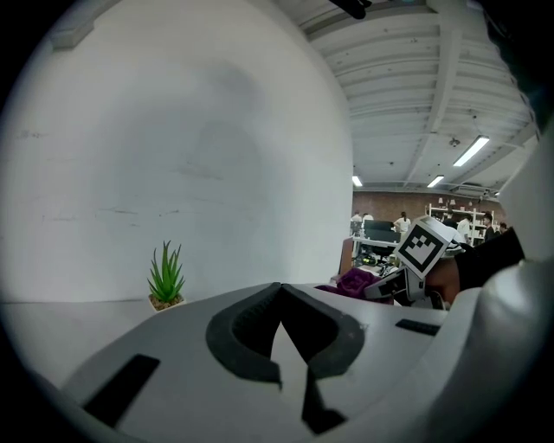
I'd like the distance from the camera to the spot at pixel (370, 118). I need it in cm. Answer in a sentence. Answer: The camera sees the spot at pixel (370, 118) at a depth of 149.8 centimetres.
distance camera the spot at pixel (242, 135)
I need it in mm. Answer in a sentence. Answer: The spot at pixel (242, 135) appears at a camera distance of 319 millimetres.
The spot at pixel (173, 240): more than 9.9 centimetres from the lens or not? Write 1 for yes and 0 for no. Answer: 1
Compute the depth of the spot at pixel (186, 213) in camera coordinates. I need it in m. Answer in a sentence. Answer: The spot at pixel (186, 213) has a depth from the camera of 0.242 metres.
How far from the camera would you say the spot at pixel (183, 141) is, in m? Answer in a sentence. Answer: Measured from the camera, the spot at pixel (183, 141) is 0.215 metres away.
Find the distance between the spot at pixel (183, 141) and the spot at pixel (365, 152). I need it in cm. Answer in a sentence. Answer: The spot at pixel (183, 141) and the spot at pixel (365, 152) are 356.8 centimetres apart.
